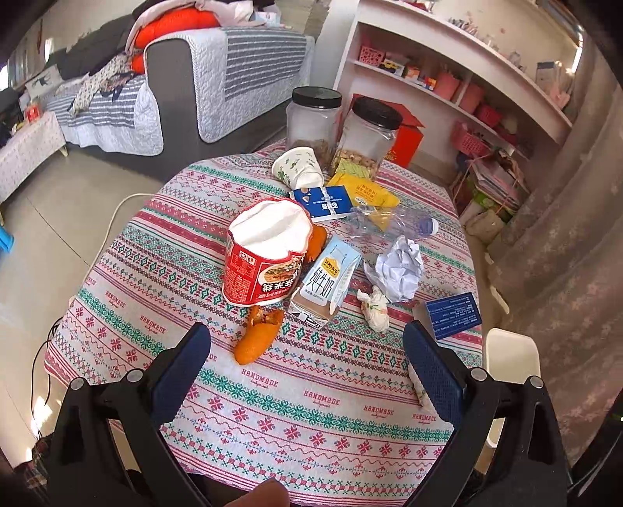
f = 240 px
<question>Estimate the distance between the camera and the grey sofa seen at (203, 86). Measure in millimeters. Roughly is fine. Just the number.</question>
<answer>398</answer>
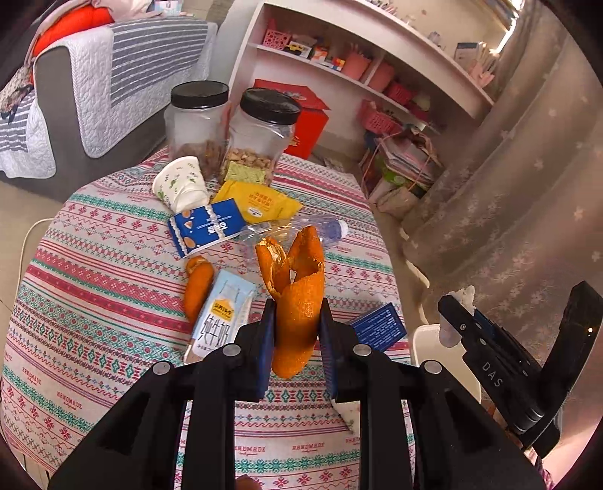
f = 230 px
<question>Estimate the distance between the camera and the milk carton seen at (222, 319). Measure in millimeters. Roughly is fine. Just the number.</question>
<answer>232</answer>
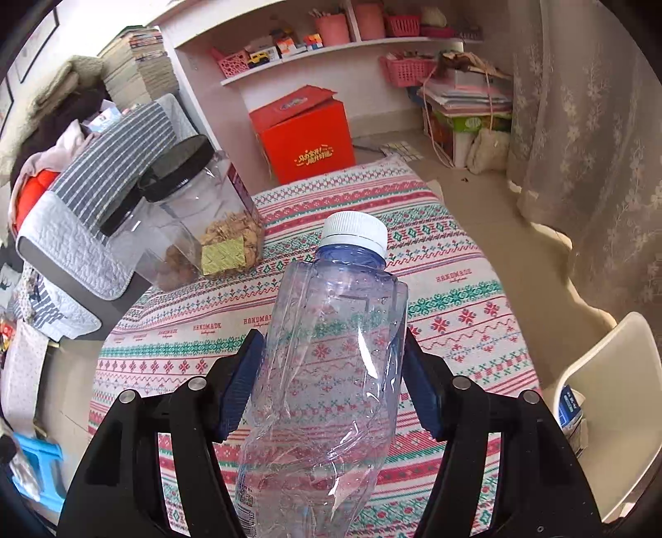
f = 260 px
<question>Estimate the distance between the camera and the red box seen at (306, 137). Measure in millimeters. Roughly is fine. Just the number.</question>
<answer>645</answer>
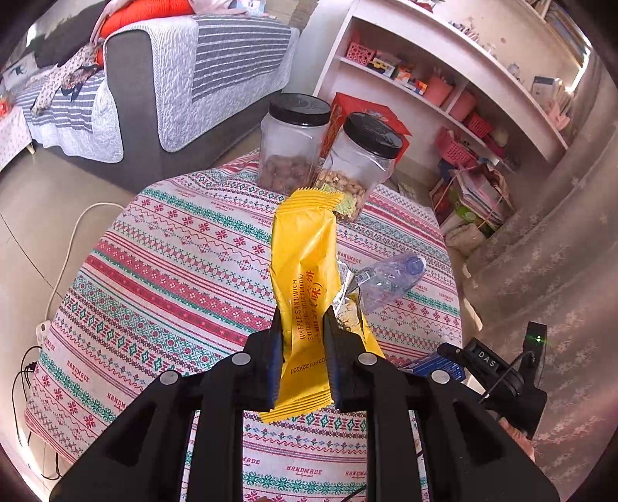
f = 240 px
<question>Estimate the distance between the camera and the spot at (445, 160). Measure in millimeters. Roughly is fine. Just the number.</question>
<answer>983</answer>
